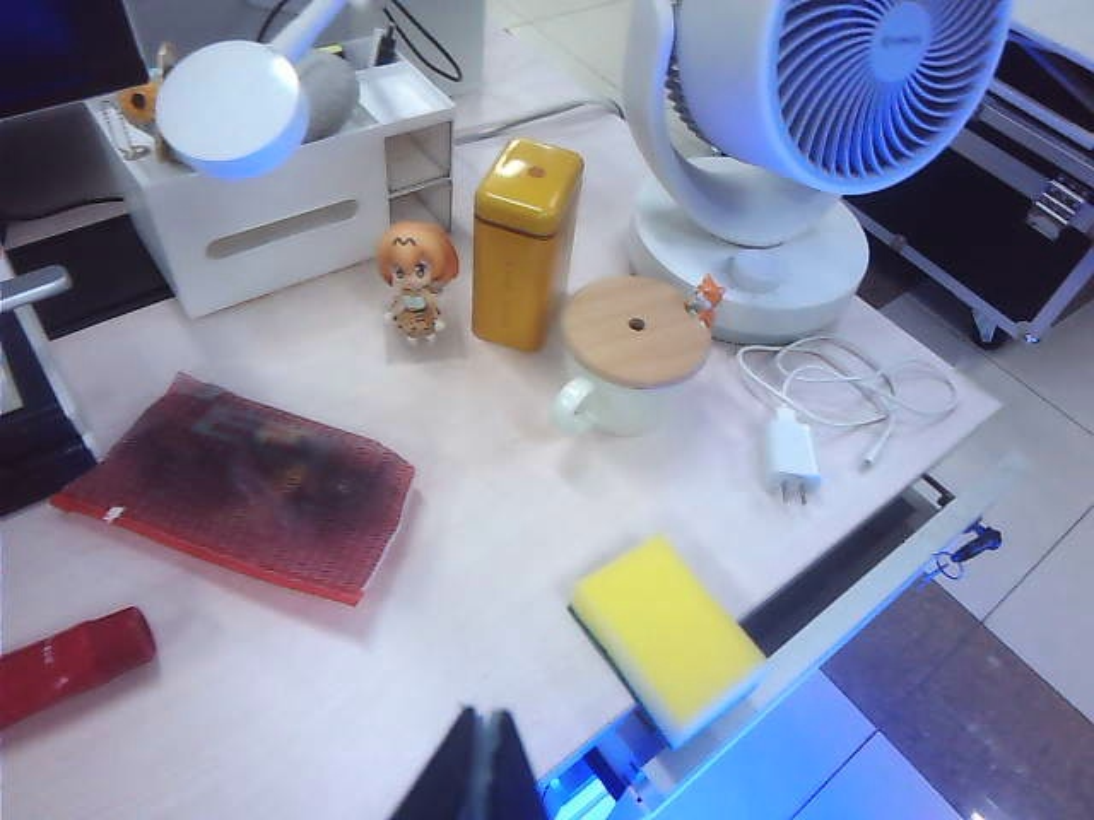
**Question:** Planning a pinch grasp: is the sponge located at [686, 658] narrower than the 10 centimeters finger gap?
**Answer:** Yes

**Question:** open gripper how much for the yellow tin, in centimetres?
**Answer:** 7.2

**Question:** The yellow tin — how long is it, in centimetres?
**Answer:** 15.2

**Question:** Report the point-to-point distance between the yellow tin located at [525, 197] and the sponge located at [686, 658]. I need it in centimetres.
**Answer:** 31.2

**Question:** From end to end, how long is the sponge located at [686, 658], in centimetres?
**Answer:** 10.3

